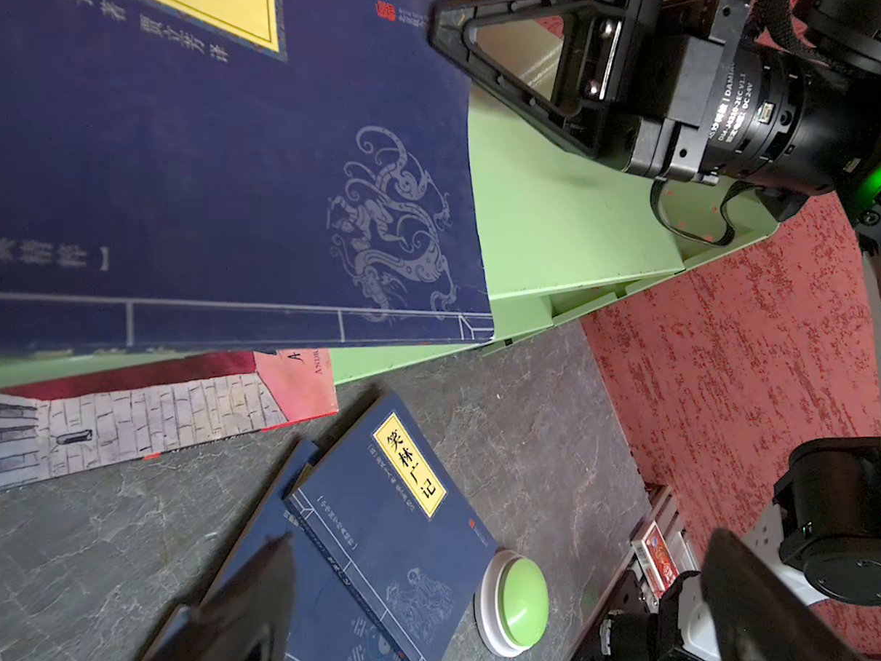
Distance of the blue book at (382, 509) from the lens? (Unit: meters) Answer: Somewhere near 0.419 m.
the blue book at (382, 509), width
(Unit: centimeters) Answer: roughly 18.4 cm
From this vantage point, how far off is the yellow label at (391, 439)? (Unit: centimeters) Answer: Estimated at 45.0 cm.
